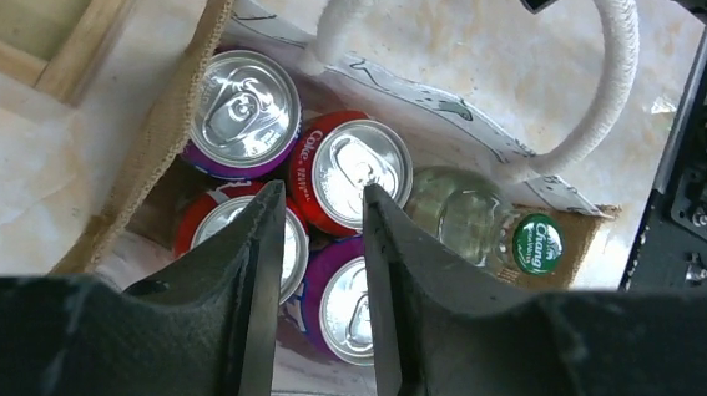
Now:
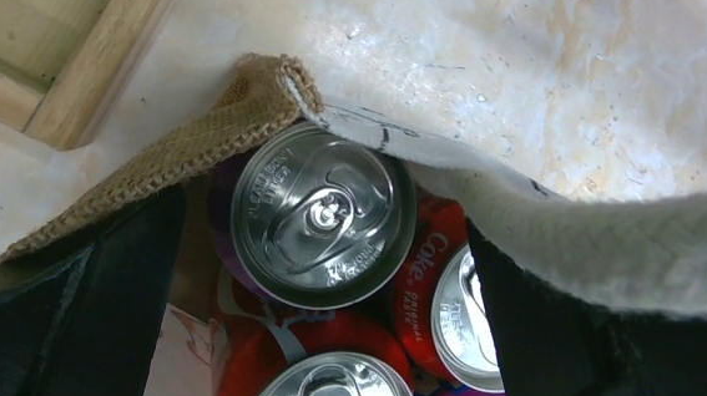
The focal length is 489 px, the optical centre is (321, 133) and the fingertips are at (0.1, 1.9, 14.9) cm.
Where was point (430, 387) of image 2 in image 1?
[322, 245]
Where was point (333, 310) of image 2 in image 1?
[249, 178]
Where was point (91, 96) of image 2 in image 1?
[81, 63]
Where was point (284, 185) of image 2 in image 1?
[215, 91]
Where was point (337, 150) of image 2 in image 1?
[249, 70]
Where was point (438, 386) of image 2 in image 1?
[326, 243]
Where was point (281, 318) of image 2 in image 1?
[215, 186]
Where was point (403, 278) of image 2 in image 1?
[296, 160]
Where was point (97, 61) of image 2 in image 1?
[85, 39]
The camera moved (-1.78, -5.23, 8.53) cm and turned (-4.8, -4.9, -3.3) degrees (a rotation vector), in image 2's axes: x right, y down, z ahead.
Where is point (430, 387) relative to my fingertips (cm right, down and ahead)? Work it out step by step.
Same point in image 1: (322, 245)
Lens distortion: small
Corrected for the turn = (322, 245) rotated by (4.8, 4.9, 3.3) degrees = (358, 204)
Shift in y = 204 − 387 = -183 px
Pixels from centre = 204 − 133 = 71 px
Depth = (focal length × move down − pixels from centre × move ahead) ÷ shift = (489 × (-5.23) − 71 × 8.53) ÷ (-183) = (-2557.47 − 605.63) ÷ (-183) = -3163.1 ÷ (-183) = 17.3 cm
Right of the camera = (x − centre x) × depth ÷ focal length = (430 − 321) × 17.3 ÷ 489 = 3.9 cm
Down from the camera = (y − centre y) × depth ÷ focal length = (387 − 133) × 17.3 ÷ 489 = 9.0 cm
Offset = (right, down, depth) − fingertips = (3.9, 9.0, 17.3) − (0.1, 1.9, 14.9) = (3.8, 7.1, 2.4) cm
Between the fingers? no
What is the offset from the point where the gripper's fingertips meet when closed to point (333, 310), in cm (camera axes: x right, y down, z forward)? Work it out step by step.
Same point in image 1: (249, 178)
Lens distortion: small
Corrected for the turn = (249, 178) rotated by (4.8, 4.9, 3.3) degrees = (290, 134)
Shift in y = 134 − 310 = -176 px
Pixels from centre = 134 − 133 = 1 px
Depth = (focal length × move down − pixels from centre × move ahead) ÷ shift = (489 × (-5.23) − 1 × 8.53) ÷ (-176) = (-2557.47 − 8.53) ÷ (-176) = -2566 ÷ (-176) = 14.6 cm
Right of the camera = (x − centre x) × depth ÷ focal length = (333 − 321) × 14.6 ÷ 489 = 0.4 cm
Down from the camera = (y − centre y) × depth ÷ focal length = (310 − 133) × 14.6 ÷ 489 = 5.3 cm
Offset = (right, down, depth) − fingertips = (0.4, 5.3, 14.6) − (0.1, 1.9, 14.9) = (0.3, 3.4, -0.3) cm
Between the fingers? no
